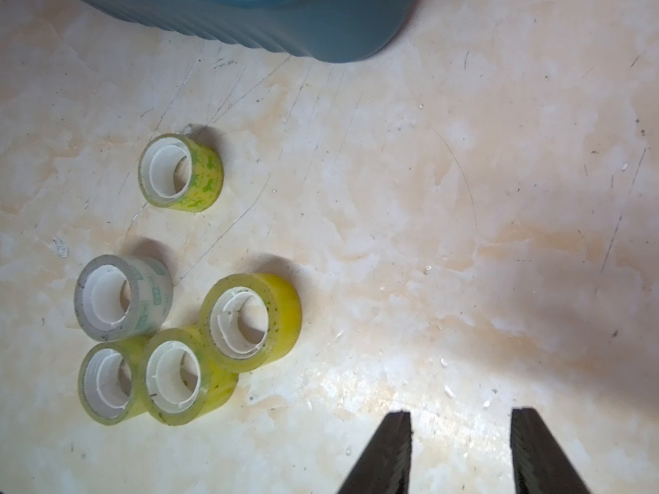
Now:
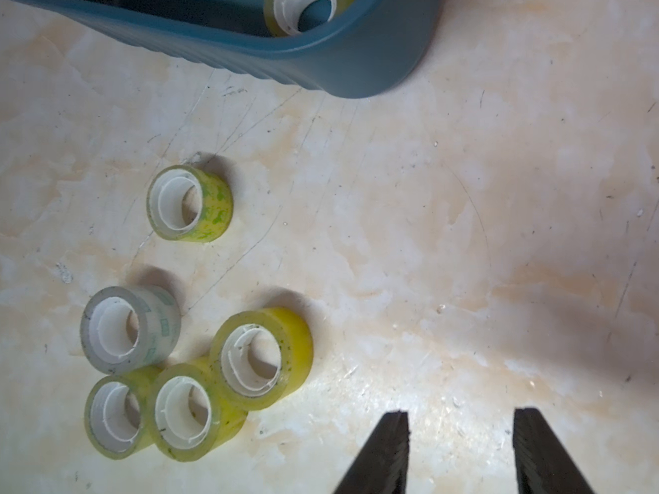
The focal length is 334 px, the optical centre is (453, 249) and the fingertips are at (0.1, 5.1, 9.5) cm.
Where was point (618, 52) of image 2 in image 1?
[600, 8]
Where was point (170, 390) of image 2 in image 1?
[161, 355]
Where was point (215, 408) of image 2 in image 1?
[204, 372]
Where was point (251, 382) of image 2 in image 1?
[240, 346]
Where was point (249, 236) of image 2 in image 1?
[239, 205]
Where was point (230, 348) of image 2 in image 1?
[219, 312]
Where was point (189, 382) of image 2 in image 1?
[180, 347]
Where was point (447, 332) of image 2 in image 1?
[434, 292]
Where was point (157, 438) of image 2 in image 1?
[148, 404]
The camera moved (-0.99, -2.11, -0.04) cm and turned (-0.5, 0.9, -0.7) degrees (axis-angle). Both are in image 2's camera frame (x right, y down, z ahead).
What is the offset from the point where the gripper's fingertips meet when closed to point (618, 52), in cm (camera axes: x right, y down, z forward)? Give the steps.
Same point in image 1: (600, 8)
Lens distortion: small
Without the rotation = (600, 8) rotated by (0.5, -0.9, 0.7) degrees = (598, 7)
Disparity in y = 7 - 52 = -45 px
Pixels from centre = 7 - 249 = -242 px
Depth = (focal length * move down - pixels from centre * move ahead) / disparity = (334 * (-2.11) - (-242) * (-0.04)) / (-45) = (-704.74 - 9.68) / (-45) = -714.42 / (-45) = 15.9 cm
Right of the camera ~ 7.8 cm
Down from the camera ~ -8.7 cm
From the fingertips = (right, down, depth) - fingertips = (7.8, -8.7, 15.9) - (0.1, 5.1, 9.5) = (7.7, -13.8, 6.4) cm
If I closed now, would that point be between the fingertips? no
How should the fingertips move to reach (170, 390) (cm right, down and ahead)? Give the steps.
Same point in image 1: (161, 355)
Lens distortion: small
Without the rotation = (161, 355) rotated by (0.5, -0.9, 0.7) degrees = (151, 350)
Disparity in y = 350 - 390 = -40 px
Pixels from centre = 350 - 249 = 101 px
Depth = (focal length * move down - pixels from centre * move ahead) / disparity = (334 * (-2.11) - 101 * (-0.04)) / (-40) = (-704.74 - (-4.04)) / (-40) = -700.7 / (-40) = 17.5 cm
Right of the camera ~ -14.9 cm
Down from the camera ~ 6.9 cm
From the fingertips = (right, down, depth) - fingertips = (-14.9, 6.9, 17.5) - (0.1, 5.1, 9.5) = (-15.0, 1.8, 8.0) cm
If I closed now, would that point be between the fingertips? no
